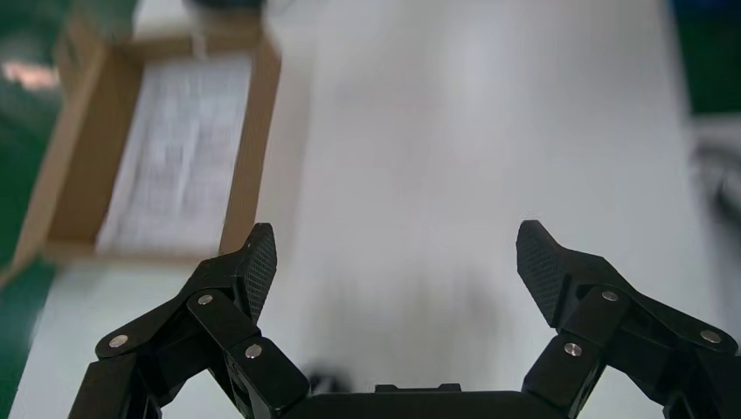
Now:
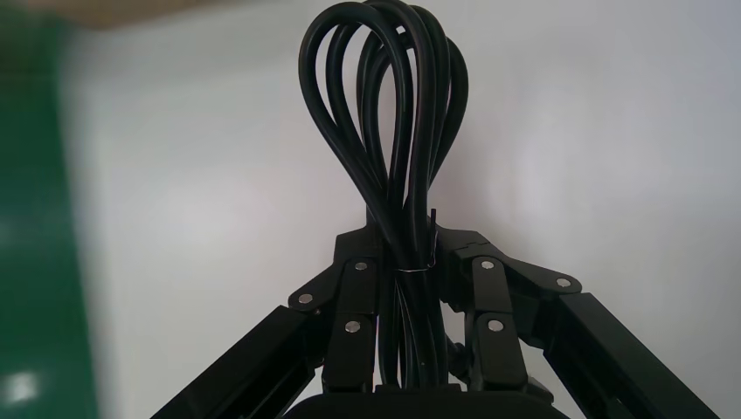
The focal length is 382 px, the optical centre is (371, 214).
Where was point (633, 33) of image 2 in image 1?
[438, 351]
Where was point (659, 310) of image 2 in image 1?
out of view
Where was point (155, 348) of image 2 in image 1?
out of view
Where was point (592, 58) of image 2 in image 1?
[410, 363]
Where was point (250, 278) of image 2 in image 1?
out of view
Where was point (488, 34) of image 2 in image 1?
[342, 331]
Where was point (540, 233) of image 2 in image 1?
out of view
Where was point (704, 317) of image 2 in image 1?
out of view
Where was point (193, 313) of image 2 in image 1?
out of view
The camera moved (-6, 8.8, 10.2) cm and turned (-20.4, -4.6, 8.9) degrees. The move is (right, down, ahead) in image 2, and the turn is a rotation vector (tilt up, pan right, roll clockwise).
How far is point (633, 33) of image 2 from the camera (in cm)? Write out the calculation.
In image 1: (438, 351)
Lens distortion: small
Corrected for the turn = (438, 351) rotated by (20.4, 4.6, -8.9) degrees = (475, 197)
Parallax in y = 197 - 33 = 164 px
Pixels from centre = 197 - 214 = -17 px
Depth = (focal length · move down - pixels from centre · move ahead) / parallax = (382 · 8.8 - (-17) · 10.2) / 164 = (3361.6 - (-173.4)) / 164 = 3535 / 164 = 21.6 cm
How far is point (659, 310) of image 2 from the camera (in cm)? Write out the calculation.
In image 1: out of view, so can't triangulate
Estimated depth ≈ 21.9 cm
